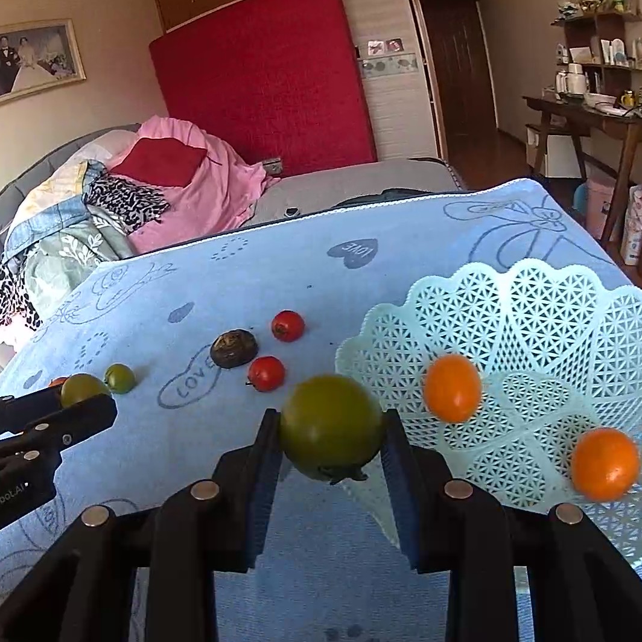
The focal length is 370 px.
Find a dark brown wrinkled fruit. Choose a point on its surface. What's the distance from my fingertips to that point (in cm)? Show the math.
Where the fingertips would meet: pixel (331, 430), depth ≈ 12.9 cm
Dark brown wrinkled fruit: pixel (233, 347), depth ≈ 30.6 cm
Forward = object depth - fingertip depth = 30.6 - 12.9 = 17.7 cm
Right of the fingertips ≈ -8.0 cm
Down from the fingertips ≈ -2.0 cm
Distance = sqrt(forward^2 + right^2 + down^2) = sqrt(17.7^2 + (-8.0)^2 + (-2.0)^2) = 19.5 cm
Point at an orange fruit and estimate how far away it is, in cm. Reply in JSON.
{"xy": [451, 383], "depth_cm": 20.3}
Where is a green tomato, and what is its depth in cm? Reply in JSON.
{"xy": [119, 378], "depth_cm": 30.8}
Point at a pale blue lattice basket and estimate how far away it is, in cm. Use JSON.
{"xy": [572, 355], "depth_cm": 21.2}
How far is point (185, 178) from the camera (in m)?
1.617
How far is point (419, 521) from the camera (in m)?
0.067
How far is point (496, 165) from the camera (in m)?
2.985
